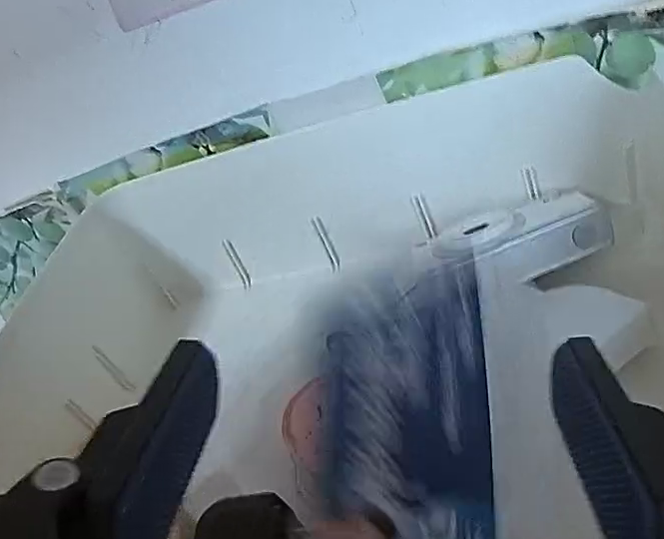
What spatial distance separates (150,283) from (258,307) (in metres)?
0.07

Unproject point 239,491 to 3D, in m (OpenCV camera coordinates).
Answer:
(-0.042, 0.099, 0.260)

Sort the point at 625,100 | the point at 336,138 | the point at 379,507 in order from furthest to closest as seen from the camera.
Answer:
the point at 336,138, the point at 625,100, the point at 379,507

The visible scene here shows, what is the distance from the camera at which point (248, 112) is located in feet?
1.02

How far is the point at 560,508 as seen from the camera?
0.588 feet

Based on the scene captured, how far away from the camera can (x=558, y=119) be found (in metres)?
0.28

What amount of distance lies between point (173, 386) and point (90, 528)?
30 millimetres

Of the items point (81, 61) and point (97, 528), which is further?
point (81, 61)

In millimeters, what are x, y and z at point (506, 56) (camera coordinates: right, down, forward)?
(81, -98, 267)

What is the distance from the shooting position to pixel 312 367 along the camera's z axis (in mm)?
296

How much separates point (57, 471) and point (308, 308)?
263mm

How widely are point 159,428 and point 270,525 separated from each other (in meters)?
0.15

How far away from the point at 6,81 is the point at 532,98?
300 millimetres

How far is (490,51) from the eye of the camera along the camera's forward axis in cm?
26.6

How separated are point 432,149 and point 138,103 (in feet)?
0.53

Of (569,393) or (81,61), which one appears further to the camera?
(81,61)

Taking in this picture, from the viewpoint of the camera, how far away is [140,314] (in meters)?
0.36

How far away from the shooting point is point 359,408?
0.25 m

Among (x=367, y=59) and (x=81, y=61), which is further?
(x=81, y=61)

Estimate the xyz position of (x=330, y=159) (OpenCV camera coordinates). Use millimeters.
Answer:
(-1, -57, 315)

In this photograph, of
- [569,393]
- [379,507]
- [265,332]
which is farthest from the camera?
[265,332]

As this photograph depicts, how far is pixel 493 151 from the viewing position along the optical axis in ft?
0.97

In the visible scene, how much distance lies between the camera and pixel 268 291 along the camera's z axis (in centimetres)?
36.6
